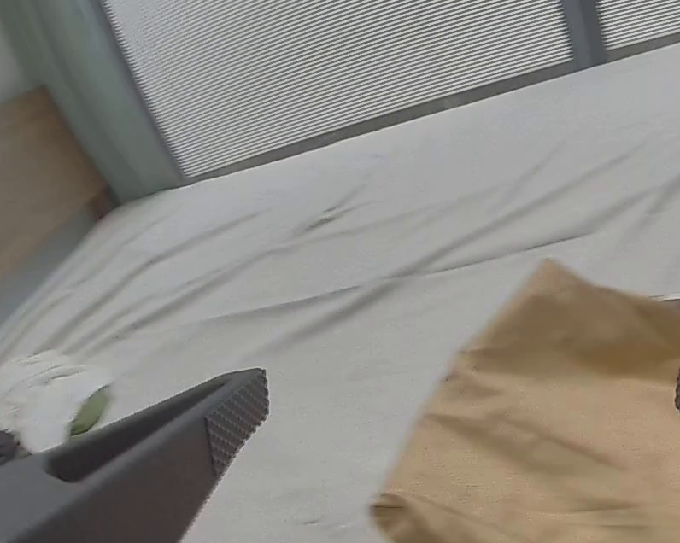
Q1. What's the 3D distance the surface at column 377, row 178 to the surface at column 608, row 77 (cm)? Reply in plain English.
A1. About 58 centimeters.

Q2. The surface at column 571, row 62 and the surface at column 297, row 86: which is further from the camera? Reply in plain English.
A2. The surface at column 297, row 86 sits farther back.

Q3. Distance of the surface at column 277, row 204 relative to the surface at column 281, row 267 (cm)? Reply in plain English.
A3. 27 centimeters or so.

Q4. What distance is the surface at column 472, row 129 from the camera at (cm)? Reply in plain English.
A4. Approximately 88 centimeters.

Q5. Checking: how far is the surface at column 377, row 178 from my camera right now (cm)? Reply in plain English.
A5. The camera is 87 centimeters from the surface at column 377, row 178.

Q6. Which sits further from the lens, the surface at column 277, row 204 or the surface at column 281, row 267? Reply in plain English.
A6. The farther one is the surface at column 277, row 204.

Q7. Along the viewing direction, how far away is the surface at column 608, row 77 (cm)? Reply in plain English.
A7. 81 centimeters, roughly.

